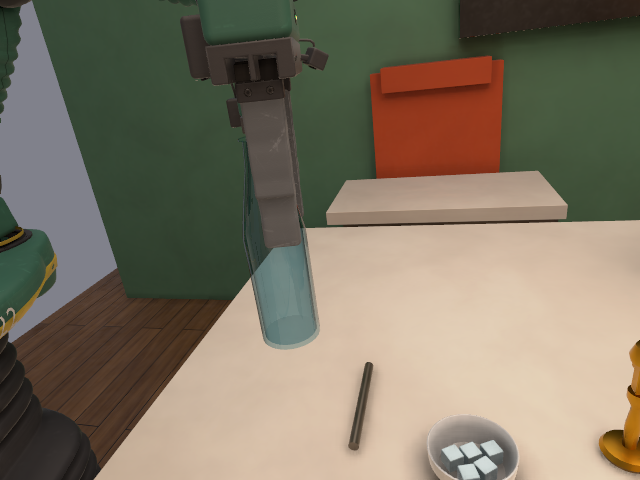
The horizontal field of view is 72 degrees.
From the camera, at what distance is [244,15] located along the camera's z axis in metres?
0.226

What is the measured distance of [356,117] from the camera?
207.8 cm

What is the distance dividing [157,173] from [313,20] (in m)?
1.169

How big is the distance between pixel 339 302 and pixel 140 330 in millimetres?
1823

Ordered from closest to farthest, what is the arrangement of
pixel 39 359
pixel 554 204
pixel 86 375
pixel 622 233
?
pixel 622 233
pixel 554 204
pixel 86 375
pixel 39 359

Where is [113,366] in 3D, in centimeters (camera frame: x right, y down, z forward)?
(-102.5, 62.8, 218.2)

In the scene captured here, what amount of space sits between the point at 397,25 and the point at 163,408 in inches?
69.28

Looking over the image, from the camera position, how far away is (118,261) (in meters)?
2.754

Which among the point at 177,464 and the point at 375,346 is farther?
the point at 375,346

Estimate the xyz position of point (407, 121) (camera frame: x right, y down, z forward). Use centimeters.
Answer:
(38.5, -52.2, 193.7)

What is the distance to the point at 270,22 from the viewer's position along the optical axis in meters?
0.228

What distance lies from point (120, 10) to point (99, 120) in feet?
1.902

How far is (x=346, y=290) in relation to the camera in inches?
42.25

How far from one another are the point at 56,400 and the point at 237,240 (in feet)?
3.747

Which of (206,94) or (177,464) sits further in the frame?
(206,94)

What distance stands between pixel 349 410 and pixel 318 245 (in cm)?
69.5

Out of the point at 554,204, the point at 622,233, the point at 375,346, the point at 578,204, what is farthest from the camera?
the point at 578,204

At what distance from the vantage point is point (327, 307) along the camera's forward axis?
1010 mm

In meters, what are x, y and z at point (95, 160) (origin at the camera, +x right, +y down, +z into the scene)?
(-1.275, -0.452, 2.498)

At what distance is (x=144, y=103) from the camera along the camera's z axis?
2.293 metres

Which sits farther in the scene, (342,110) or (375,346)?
(342,110)

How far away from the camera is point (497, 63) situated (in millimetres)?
1771

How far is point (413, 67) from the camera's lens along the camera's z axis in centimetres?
180.9
